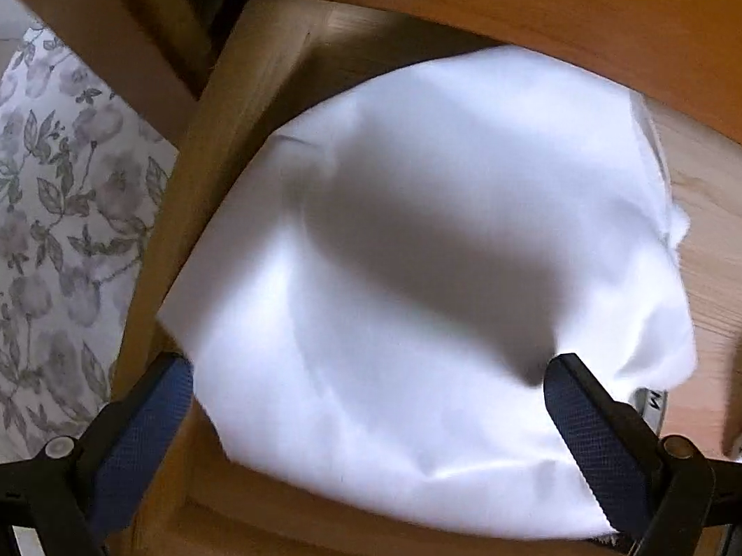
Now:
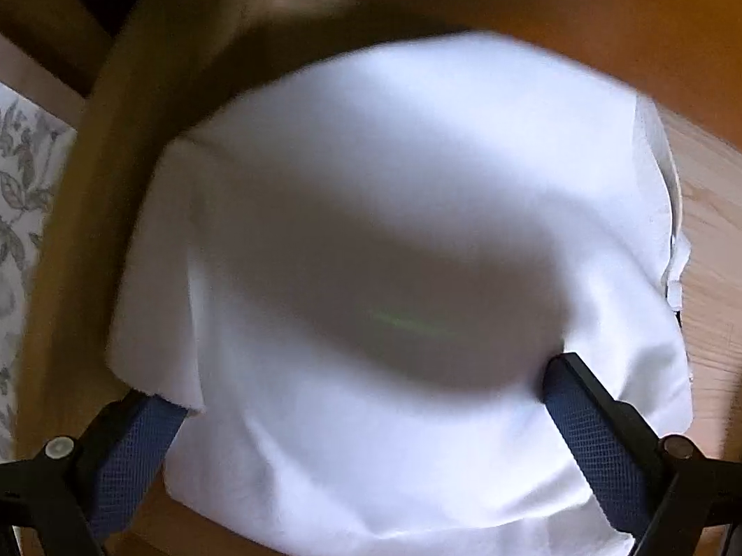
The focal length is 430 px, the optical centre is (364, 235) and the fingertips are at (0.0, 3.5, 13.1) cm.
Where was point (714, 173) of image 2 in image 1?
[703, 164]
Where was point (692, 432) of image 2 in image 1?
[698, 391]
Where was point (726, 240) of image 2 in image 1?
[718, 221]
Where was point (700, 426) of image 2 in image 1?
[704, 385]
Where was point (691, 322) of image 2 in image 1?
[691, 291]
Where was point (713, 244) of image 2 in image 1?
[705, 224]
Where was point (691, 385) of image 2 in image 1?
[695, 348]
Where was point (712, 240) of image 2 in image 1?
[704, 221]
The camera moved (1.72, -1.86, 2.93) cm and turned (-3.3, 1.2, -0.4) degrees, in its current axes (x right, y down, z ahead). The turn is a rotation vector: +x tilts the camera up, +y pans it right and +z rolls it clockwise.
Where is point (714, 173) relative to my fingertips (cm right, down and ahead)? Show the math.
Same point in image 1: (703, 164)
Lens distortion: too large to triangulate
Depth ~ 15.1 cm
Right of the camera ~ 16.5 cm
Down from the camera ~ -2.9 cm
Offset = (right, down, depth) - fingertips = (16.5, -2.9, 15.1) - (0.0, 3.5, 13.1) = (16.5, -6.4, 2.0) cm
Between the fingers? no
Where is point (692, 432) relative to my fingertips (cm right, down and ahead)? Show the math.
Same point in image 1: (698, 391)
Lens distortion: too large to triangulate
Depth ~ 13.9 cm
Right of the camera ~ 15.1 cm
Down from the camera ~ 9.1 cm
Offset = (right, down, depth) - fingertips = (15.1, 9.1, 13.9) - (0.0, 3.5, 13.1) = (15.1, 5.6, 0.8) cm
Between the fingers? no
